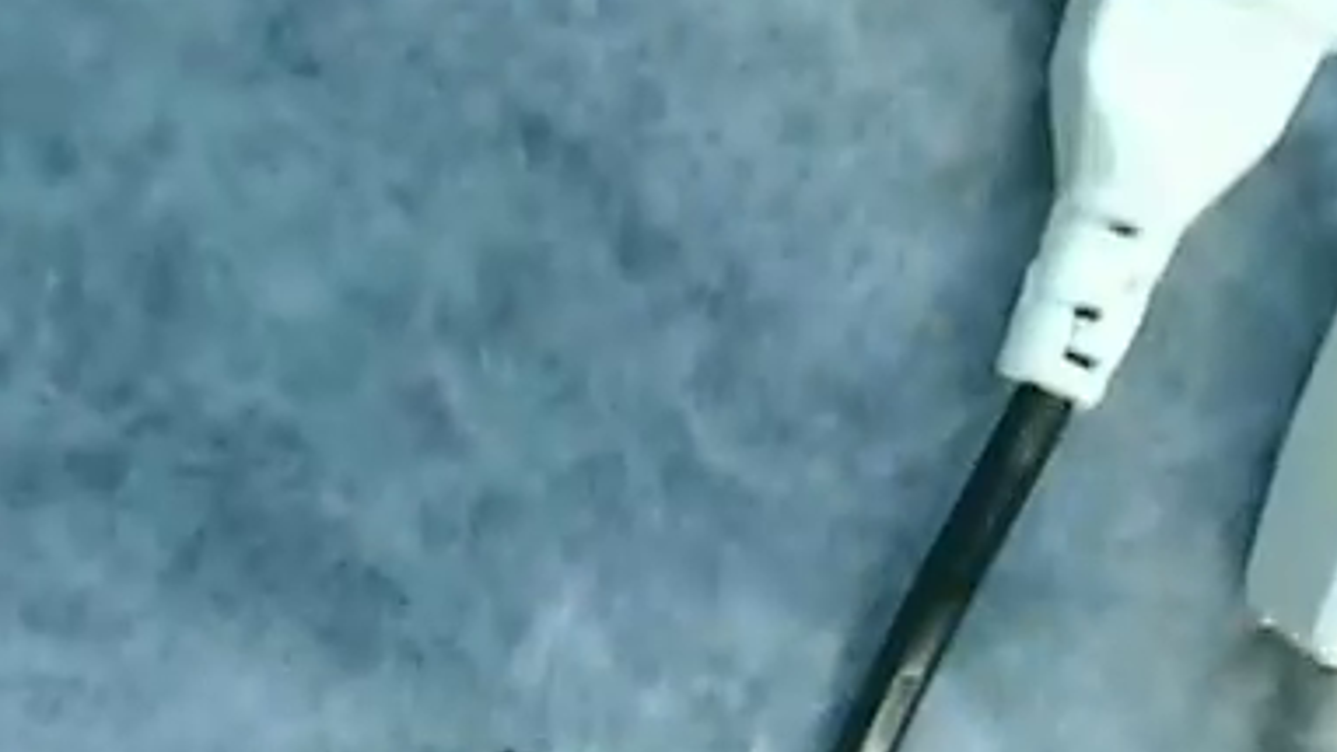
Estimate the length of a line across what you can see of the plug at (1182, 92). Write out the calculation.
Real size ~ 1.9 cm
Edge pixels: (1070, 12), (1266, 152)
Size in the image = sqrt((1266 - 1070)**2 + (152 - 12)**2) = 241 px
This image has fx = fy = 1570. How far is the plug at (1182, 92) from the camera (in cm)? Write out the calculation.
Depth = focal length * real size / size in the image = 1570 * 1.9 / 241 = 12.4 cm
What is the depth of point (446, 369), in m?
0.133
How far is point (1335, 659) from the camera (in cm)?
12.9
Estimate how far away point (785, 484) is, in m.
0.137
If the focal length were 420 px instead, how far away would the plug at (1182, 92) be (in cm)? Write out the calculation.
Depth = focal length * real size / size in the image = 420 * 1.9 / 241 = 3.3 cm
